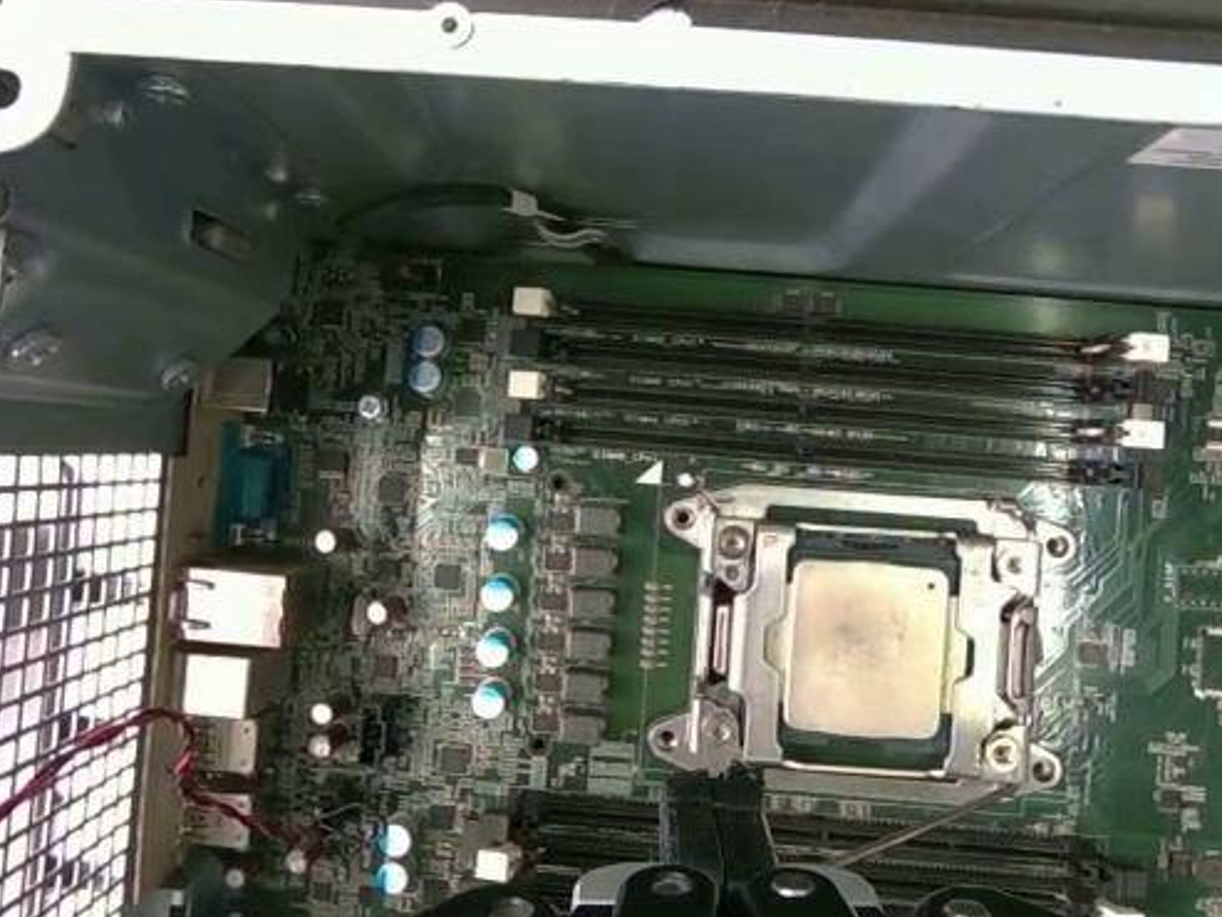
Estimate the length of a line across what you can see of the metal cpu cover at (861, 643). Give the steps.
Real size ~ 8.3 cm
Endpoints: (697, 632), (1035, 656)
Apparent size = sqrt((1035 - 697)**2 + (656 - 632)**2) = 339 px
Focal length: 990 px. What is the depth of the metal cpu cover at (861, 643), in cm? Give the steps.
Depth = focal length * real size / apparent size = 990 * 8.3 / 339 = 24.2 cm
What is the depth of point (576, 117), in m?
0.158
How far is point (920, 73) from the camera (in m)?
0.102
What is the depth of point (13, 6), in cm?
10.6
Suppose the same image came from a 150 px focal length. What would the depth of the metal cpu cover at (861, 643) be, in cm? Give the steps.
Depth = focal length * real size / apparent size = 150 * 8.3 / 339 = 3.7 cm
